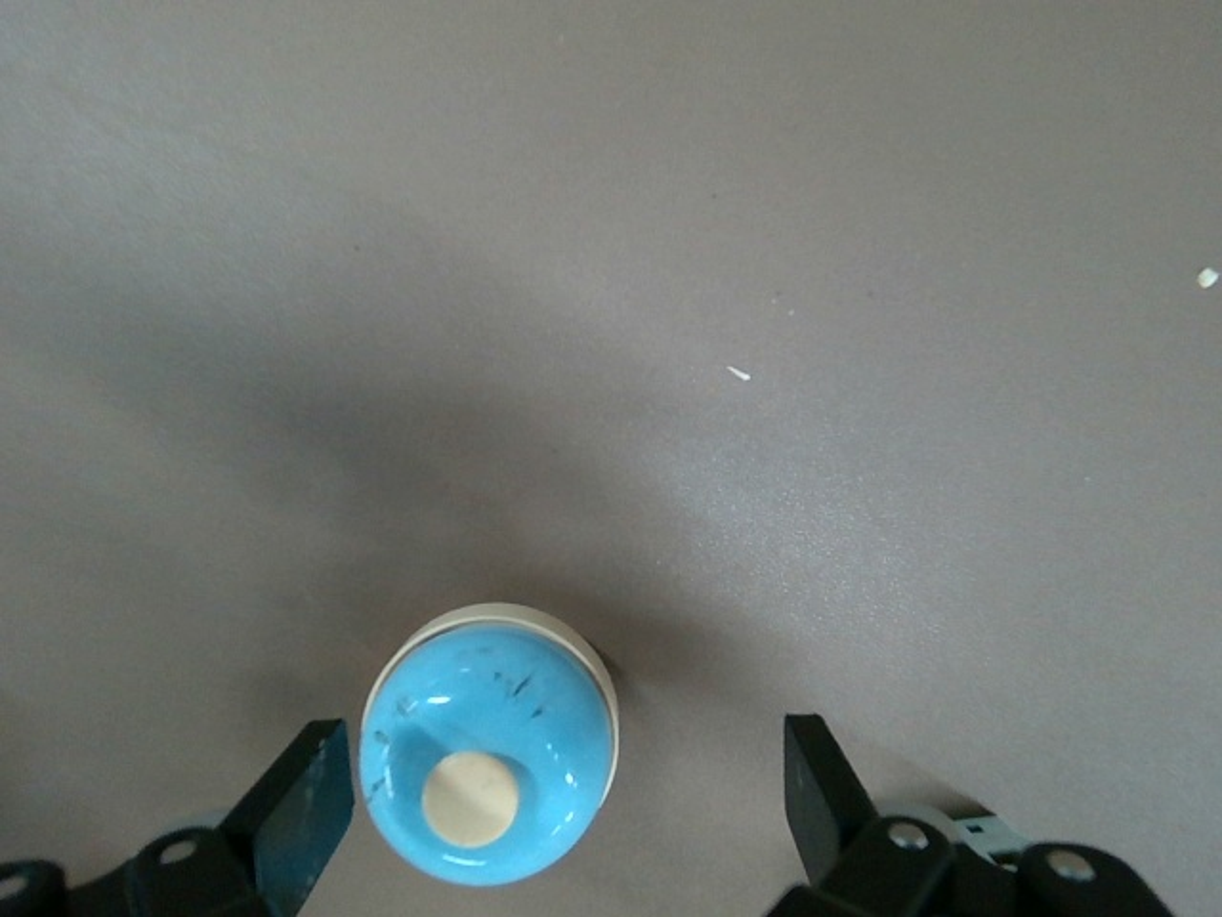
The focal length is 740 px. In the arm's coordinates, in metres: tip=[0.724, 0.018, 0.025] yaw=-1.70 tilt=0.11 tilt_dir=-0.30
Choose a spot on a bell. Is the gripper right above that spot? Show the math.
Bell: pixel (489, 768)
Where the gripper would land: (566, 730)
Gap right in the picture: about -0.016 m
Gap up in the picture: about -0.003 m
Picture right, in the arm's axes = (cos(yaw), sin(yaw)) = (cos(-1.70), sin(-1.70)) = (-0.129, -0.992)
Picture up, in the arm's axes = (-sin(yaw), cos(yaw)) = (0.992, -0.129)
Move = gap right * picture right + gap up * picture up = -0.016 * (-0.129, -0.992) + (-0.003) * (0.992, -0.129) = (-0.001, 0.016) m
Target = tip + move = (0.724, 0.018) + (-0.001, 0.016) = (0.723, 0.034) m
Distance to move = sqrt((-0.001)^2 + 0.016^2) = 0.016 m
Lined up (within 0.02 m)? 0.016 < 0.02, so yes
